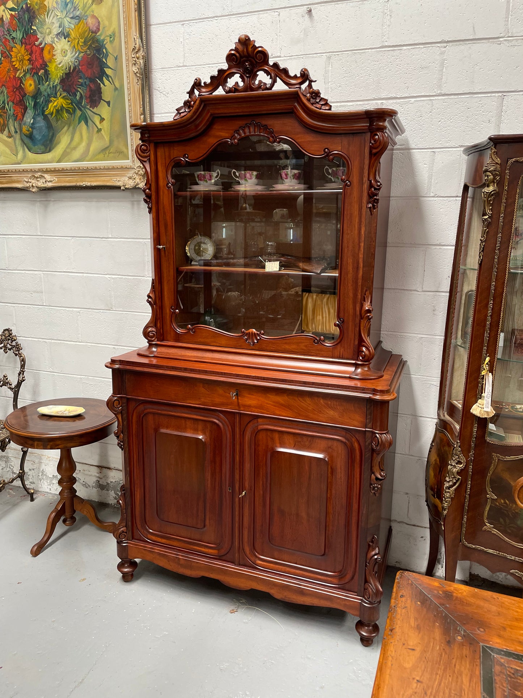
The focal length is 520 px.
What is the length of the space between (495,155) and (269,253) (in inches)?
32.9

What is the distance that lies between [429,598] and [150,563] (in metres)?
1.68

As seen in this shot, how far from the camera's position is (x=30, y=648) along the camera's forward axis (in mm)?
1942

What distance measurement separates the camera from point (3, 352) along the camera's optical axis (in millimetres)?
3068

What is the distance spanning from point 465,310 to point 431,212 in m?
0.47

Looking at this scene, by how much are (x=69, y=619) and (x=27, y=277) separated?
1.79 metres

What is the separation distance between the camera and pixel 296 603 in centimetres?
214

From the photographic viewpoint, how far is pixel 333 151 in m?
1.75

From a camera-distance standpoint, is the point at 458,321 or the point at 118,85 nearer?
the point at 458,321

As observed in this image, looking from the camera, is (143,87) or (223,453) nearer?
(223,453)

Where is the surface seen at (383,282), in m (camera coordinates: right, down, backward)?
(0.52, -0.28, -2.21)

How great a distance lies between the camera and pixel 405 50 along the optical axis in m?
2.05

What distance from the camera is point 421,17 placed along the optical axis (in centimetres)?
200

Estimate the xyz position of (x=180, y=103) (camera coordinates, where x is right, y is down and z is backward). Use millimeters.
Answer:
(-377, -1137, -2396)

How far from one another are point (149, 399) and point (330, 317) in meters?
0.80

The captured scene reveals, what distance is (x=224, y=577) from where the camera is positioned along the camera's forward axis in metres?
2.12

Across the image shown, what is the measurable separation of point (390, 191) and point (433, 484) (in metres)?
1.21

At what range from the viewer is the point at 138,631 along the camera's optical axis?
203cm

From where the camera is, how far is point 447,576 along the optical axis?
73.2 inches

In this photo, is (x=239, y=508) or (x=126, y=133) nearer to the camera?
(x=239, y=508)

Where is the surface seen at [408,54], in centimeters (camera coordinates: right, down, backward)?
(58, -116, -205)
